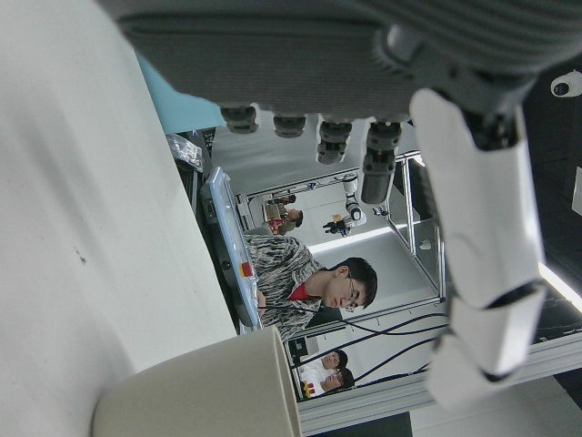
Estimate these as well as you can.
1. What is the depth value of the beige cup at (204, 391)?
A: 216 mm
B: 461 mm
A
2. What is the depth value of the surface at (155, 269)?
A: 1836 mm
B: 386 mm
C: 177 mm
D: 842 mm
B
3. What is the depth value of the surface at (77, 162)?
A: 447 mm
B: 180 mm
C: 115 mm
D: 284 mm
D
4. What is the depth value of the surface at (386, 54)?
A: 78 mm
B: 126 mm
A
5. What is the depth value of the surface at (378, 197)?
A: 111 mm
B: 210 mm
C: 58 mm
B
